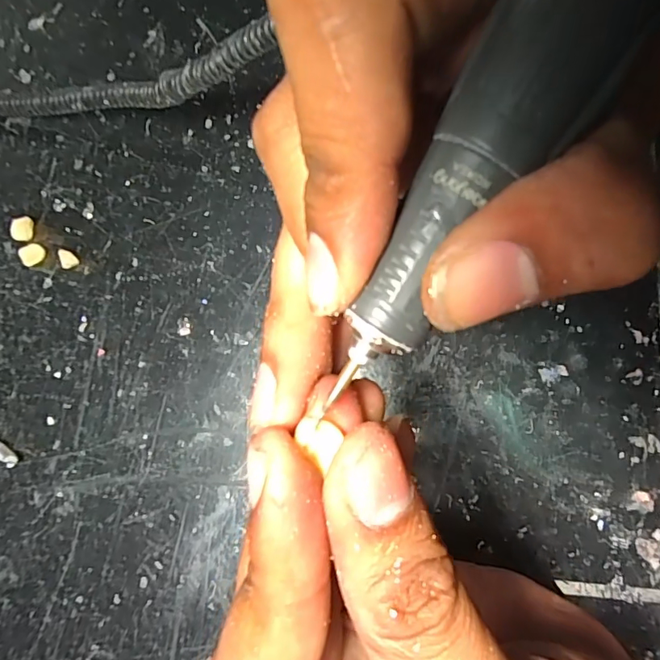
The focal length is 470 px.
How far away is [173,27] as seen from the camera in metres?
0.250

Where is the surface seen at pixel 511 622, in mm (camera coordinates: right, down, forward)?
(48, 75, 127)

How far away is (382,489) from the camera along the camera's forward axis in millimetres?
85

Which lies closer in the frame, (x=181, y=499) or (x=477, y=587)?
(x=477, y=587)

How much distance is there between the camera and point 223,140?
0.236 meters

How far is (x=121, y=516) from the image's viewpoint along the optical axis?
217mm

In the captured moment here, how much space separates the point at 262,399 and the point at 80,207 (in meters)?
0.199

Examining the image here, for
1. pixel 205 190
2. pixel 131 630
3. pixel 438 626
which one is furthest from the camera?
pixel 205 190

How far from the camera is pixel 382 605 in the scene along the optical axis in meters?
0.082

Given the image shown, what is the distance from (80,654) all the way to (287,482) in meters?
0.184

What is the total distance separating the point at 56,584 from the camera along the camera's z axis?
0.217 m

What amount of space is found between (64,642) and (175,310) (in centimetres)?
13.5

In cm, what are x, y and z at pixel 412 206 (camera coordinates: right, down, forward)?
(1.4, -2.1, 7.5)

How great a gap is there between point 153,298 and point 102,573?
113mm

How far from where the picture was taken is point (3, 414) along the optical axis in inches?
9.16

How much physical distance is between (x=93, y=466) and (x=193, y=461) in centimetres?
4.3

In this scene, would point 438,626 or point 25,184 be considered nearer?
point 438,626

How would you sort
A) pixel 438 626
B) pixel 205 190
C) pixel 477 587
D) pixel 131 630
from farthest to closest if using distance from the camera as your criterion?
pixel 205 190 → pixel 131 630 → pixel 477 587 → pixel 438 626

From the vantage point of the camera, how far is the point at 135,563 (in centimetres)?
21.3

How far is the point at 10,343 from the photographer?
238 millimetres

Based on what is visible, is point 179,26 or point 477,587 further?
point 179,26

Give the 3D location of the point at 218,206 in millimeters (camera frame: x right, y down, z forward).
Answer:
(-52, -62, 231)
